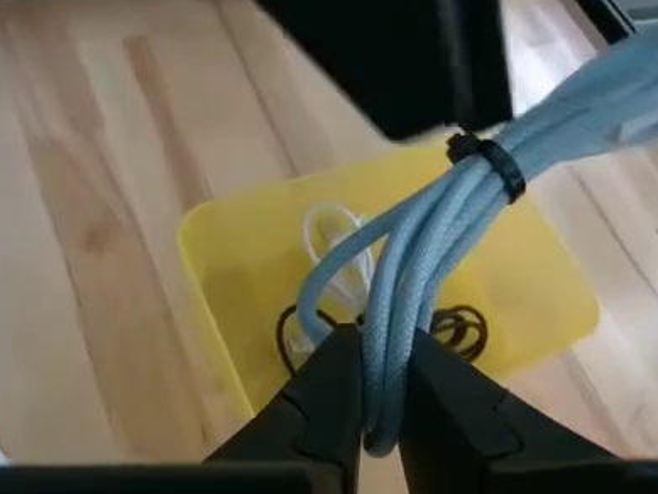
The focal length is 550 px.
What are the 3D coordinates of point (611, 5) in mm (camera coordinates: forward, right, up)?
(528, 271, 231)

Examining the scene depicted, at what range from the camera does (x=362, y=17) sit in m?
0.077

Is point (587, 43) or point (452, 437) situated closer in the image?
point (452, 437)

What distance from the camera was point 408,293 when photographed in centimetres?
9.4

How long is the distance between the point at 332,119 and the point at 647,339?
0.856 ft

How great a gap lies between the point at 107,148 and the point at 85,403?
149 millimetres

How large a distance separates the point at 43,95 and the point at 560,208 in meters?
0.354

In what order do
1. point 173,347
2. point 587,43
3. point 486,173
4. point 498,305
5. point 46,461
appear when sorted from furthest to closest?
point 587,43 → point 498,305 → point 173,347 → point 46,461 → point 486,173

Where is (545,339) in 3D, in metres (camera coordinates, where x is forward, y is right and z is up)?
(0.310, 0.123, -0.052)

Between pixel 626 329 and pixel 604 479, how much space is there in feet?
1.232

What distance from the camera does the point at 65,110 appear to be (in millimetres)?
329

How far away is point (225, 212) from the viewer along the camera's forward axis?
1.063ft

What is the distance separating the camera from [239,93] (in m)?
0.372

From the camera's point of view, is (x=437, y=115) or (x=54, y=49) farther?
(x=54, y=49)

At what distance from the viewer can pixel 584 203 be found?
413 millimetres

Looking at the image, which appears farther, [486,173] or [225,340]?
[225,340]

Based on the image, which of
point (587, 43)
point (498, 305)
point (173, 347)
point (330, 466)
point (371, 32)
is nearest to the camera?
point (330, 466)

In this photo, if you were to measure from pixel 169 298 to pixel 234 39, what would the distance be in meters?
0.202

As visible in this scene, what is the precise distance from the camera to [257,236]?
12.71 inches

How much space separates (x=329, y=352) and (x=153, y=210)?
24.8cm

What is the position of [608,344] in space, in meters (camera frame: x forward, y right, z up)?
(0.357, 0.183, -0.064)

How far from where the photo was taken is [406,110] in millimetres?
81

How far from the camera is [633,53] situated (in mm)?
106
